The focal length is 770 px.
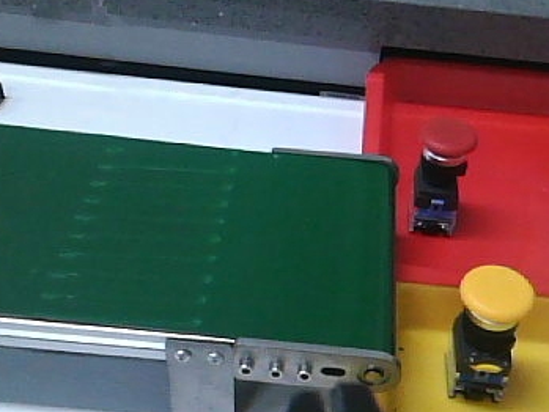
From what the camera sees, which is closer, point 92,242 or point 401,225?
point 92,242

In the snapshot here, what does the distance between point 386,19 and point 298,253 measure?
0.845 ft

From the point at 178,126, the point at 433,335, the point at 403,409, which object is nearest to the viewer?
the point at 403,409

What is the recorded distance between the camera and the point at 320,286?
1.300ft

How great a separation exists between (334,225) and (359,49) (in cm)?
24.1

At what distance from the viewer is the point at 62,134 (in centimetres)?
48.4

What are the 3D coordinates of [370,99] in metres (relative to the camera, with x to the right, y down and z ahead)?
(0.075, -0.083, 0.604)

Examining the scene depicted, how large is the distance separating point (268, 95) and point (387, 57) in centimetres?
10.4

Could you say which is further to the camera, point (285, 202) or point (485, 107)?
point (485, 107)

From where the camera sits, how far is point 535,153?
1.959 ft

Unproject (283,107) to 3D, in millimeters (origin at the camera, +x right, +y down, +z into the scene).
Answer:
(8, -81, 642)

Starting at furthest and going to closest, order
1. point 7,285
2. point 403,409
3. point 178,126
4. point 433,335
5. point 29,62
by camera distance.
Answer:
1. point 29,62
2. point 178,126
3. point 433,335
4. point 403,409
5. point 7,285

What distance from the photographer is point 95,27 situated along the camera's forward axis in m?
0.647

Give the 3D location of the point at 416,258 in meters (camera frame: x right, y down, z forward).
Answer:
(0.094, 0.035, 0.508)

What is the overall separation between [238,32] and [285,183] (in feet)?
0.691

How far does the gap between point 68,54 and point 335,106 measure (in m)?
0.228

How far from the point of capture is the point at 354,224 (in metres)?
0.433

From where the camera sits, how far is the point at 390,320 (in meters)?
0.382

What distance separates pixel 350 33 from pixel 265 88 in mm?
95

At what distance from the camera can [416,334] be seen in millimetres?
460

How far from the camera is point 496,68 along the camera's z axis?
0.622 metres

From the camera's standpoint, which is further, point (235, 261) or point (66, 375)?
point (66, 375)

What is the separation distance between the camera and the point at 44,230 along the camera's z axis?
1.387 feet
